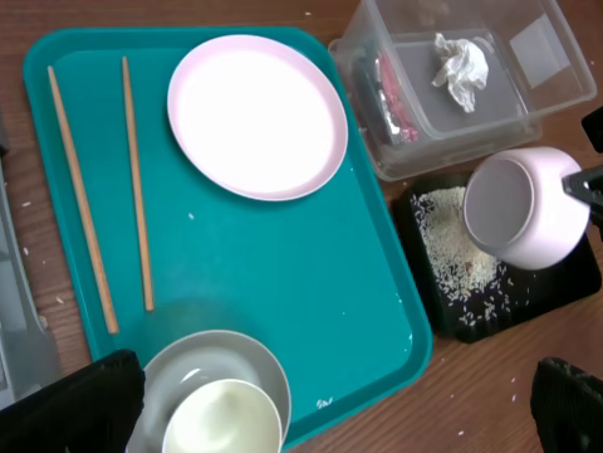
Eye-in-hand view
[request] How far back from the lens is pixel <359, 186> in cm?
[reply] ~46.2cm
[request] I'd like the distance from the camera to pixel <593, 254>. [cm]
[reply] ~50.9cm
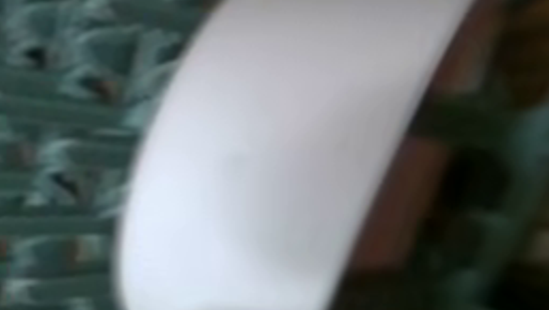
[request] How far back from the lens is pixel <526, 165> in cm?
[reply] ~21.8cm
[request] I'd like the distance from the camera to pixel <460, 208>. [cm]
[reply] ~22.8cm
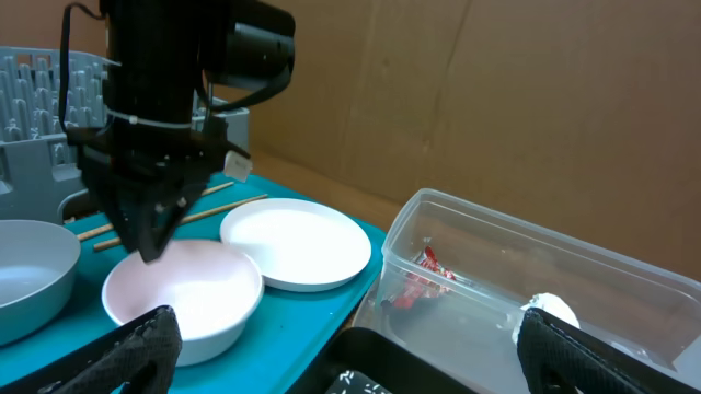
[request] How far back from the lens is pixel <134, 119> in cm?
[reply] ~23.4cm
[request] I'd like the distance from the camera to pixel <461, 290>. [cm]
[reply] ~27.3cm
